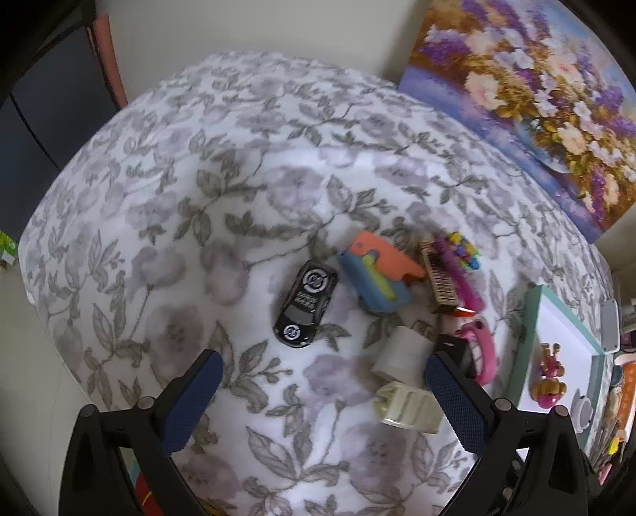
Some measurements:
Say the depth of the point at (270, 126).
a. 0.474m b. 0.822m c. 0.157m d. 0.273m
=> d. 0.273m
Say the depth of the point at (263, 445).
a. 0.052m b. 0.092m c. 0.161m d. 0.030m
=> c. 0.161m
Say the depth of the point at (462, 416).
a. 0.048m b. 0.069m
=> b. 0.069m
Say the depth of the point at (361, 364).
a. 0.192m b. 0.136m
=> a. 0.192m
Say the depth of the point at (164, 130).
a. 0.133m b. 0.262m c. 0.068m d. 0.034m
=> b. 0.262m
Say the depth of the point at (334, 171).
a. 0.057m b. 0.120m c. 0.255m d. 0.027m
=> c. 0.255m
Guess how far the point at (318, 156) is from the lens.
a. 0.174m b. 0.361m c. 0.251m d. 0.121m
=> c. 0.251m
